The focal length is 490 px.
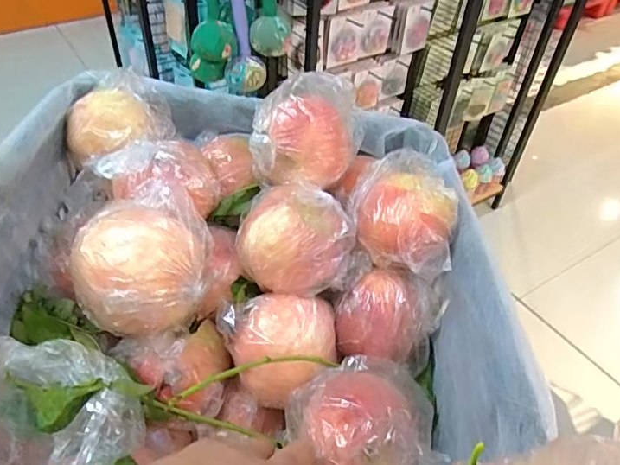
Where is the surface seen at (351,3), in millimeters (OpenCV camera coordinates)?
(99, -551, 1185)

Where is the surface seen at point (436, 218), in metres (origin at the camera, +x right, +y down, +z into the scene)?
(0.091, -0.010, 0.360)

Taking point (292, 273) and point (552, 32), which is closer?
point (292, 273)

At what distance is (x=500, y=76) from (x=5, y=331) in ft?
5.91

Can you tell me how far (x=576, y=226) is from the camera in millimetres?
2178

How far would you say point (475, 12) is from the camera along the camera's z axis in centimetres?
129.2

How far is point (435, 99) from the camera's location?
1.61m

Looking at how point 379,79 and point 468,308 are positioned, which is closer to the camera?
point 468,308

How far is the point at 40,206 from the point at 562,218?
7.417 ft

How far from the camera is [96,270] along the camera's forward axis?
11.89 inches

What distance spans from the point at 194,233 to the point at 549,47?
1.85m

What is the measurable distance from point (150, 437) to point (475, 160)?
196.7 cm

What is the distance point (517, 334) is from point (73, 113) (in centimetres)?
37.3

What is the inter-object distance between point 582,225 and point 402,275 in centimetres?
211.1

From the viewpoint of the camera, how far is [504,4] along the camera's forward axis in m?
1.60

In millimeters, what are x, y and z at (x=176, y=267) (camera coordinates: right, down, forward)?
(-85, 22, 311)

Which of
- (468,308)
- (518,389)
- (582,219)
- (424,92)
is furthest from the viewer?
(582,219)

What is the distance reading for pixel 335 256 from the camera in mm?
363

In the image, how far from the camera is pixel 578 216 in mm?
2229

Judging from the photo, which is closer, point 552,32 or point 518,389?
point 518,389

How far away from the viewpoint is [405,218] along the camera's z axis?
351 millimetres

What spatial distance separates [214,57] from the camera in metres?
0.98

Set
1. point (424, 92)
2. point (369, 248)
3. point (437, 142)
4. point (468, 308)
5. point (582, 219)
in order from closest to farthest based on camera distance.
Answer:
1. point (468, 308)
2. point (369, 248)
3. point (437, 142)
4. point (424, 92)
5. point (582, 219)
